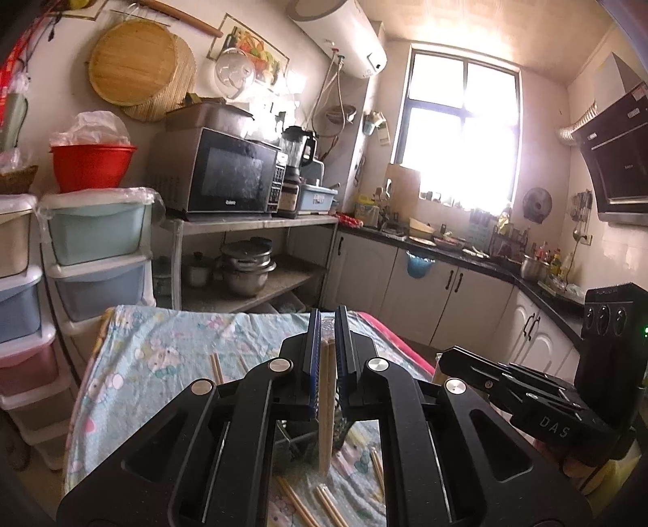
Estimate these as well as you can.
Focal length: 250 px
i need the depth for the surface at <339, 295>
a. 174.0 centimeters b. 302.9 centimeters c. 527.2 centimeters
a
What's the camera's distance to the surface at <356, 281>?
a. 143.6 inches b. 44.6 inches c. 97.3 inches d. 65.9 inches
d
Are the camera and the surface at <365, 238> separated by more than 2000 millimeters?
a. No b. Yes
a
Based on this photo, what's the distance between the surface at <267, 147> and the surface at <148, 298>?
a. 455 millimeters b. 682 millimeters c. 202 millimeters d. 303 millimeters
b
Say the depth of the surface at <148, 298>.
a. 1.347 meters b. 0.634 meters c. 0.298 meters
b
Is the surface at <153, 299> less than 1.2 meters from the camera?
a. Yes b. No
a
